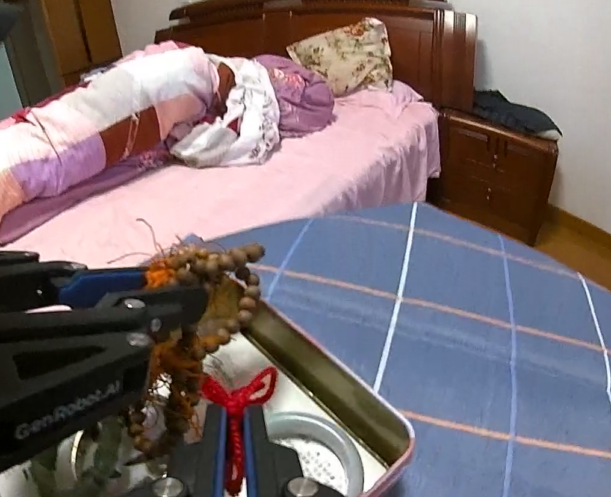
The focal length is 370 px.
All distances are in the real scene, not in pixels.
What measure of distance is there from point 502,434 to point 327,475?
109mm

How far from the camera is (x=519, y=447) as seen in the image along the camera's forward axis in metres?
0.166

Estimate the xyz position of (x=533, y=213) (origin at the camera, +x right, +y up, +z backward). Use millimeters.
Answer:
(1000, 200, -1388)

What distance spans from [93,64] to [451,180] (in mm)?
2747

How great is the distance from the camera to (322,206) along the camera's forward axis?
763 millimetres

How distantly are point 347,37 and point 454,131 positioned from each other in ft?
2.011

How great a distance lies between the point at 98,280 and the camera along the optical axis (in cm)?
13.4

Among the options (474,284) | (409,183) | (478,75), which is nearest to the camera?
(474,284)

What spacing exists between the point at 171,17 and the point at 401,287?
8.701 ft

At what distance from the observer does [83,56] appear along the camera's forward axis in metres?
2.309

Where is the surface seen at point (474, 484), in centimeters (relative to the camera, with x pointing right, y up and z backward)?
(9.7, -11.5, -15.2)

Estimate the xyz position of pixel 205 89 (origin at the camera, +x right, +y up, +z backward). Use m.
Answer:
(-0.251, 0.453, -0.940)

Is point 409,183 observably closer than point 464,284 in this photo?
No

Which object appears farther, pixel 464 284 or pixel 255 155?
pixel 255 155

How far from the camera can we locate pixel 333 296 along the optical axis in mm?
264

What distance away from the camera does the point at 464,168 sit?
1490 millimetres

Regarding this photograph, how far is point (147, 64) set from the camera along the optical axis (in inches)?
31.88

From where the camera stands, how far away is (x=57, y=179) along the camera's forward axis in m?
0.713

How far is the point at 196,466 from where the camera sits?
7.4 cm

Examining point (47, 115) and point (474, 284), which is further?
point (47, 115)

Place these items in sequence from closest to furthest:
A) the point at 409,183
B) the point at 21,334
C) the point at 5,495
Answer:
1. the point at 21,334
2. the point at 5,495
3. the point at 409,183

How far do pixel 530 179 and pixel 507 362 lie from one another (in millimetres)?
1441

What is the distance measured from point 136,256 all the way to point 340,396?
1.661 feet
